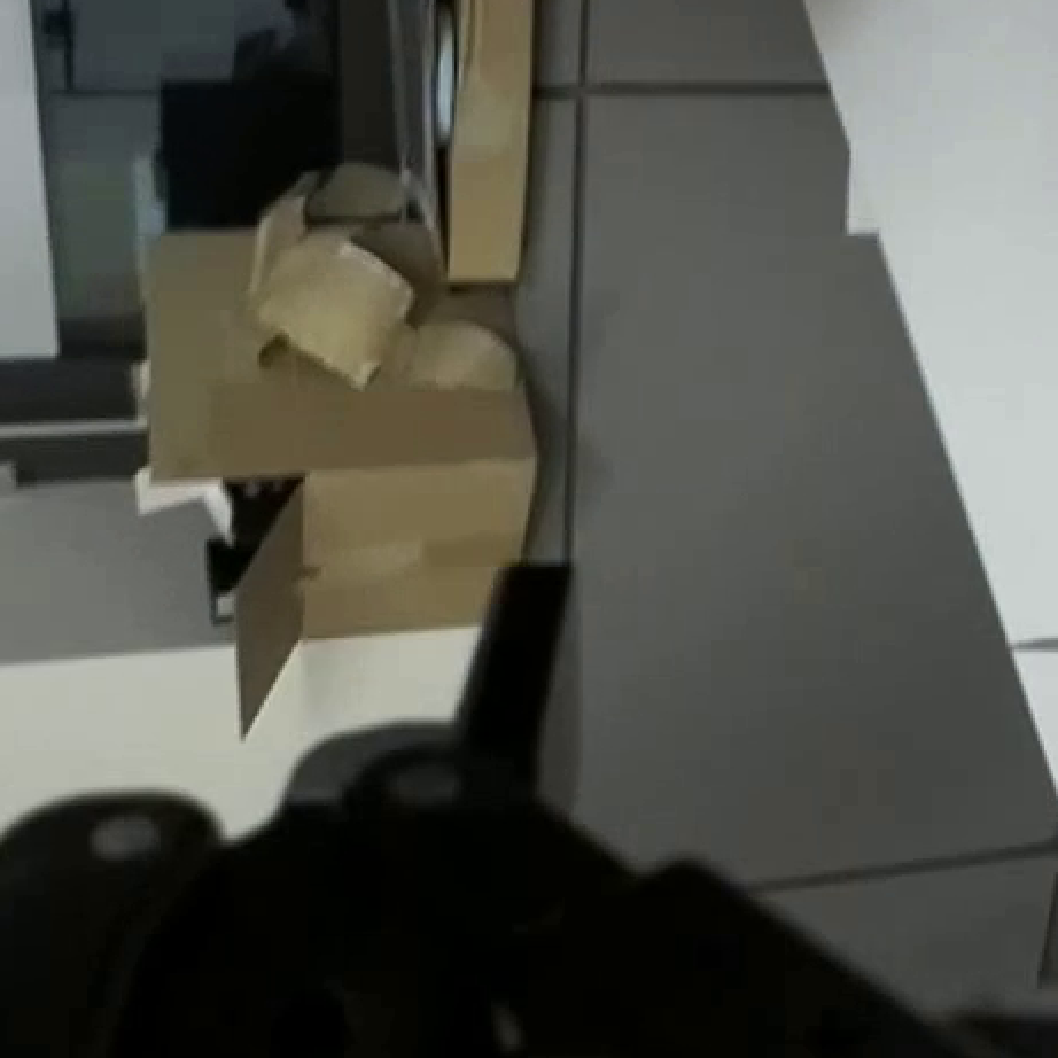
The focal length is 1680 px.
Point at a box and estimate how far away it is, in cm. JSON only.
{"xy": [391, 545], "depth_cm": 152.2}
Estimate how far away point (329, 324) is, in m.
1.458
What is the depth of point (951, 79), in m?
0.763
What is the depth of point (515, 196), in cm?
140.7
